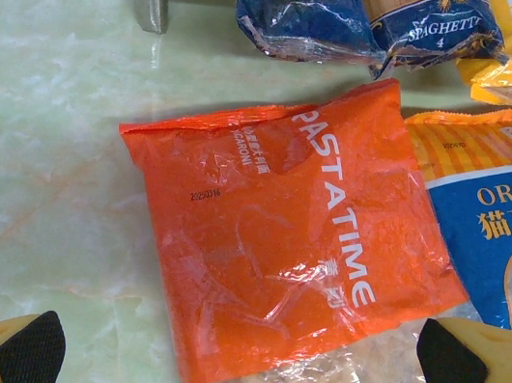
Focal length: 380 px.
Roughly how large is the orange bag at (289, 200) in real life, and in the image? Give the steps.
True size ≈ 15.0 cm
Opposite edges: (266, 106), (327, 350)
Size in pixels = √((327 - 266)² + (350 - 106)²) = 252 px
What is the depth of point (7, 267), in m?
0.215
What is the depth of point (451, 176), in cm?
24.4
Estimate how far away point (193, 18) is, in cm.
29.4
